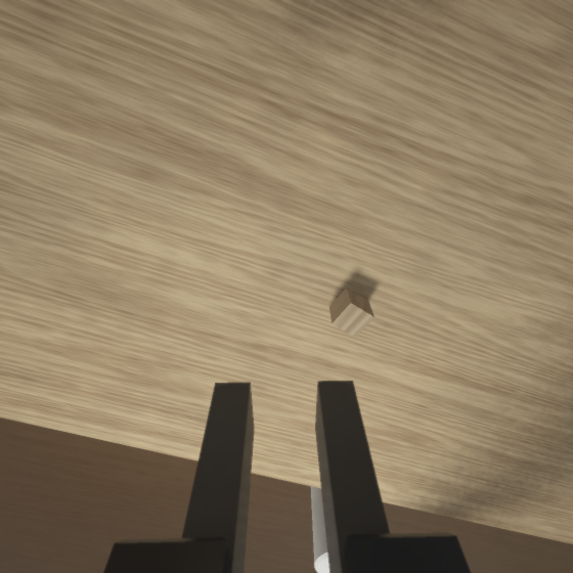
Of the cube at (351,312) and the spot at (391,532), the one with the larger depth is the spot at (391,532).
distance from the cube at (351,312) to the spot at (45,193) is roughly 20.2 centimetres
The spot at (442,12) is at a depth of 16.3 centimetres.
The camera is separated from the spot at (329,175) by 20.2 centimetres.
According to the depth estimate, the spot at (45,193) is 20.9 centimetres from the camera.
